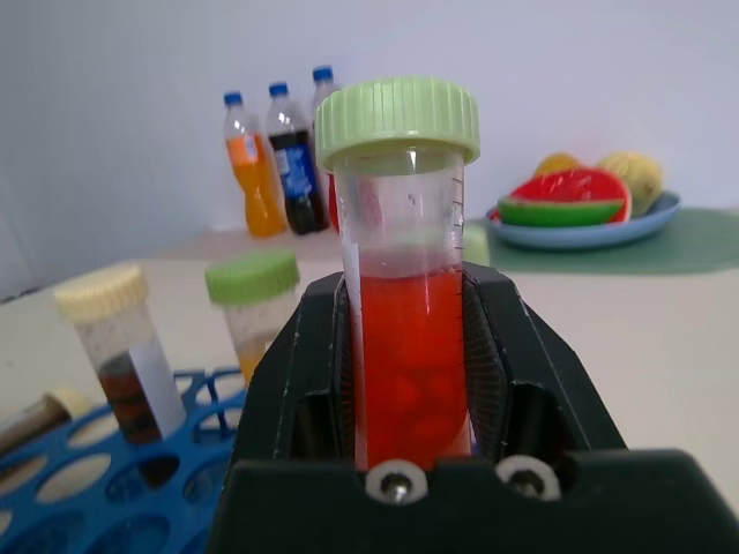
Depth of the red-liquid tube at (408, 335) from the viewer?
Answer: 86 millimeters
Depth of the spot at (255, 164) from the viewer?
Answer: 781 millimeters
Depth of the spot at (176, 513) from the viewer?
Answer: 154 millimeters
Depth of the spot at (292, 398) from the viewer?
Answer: 65 millimeters
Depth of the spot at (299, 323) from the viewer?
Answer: 80 millimeters
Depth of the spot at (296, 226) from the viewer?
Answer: 775 millimeters
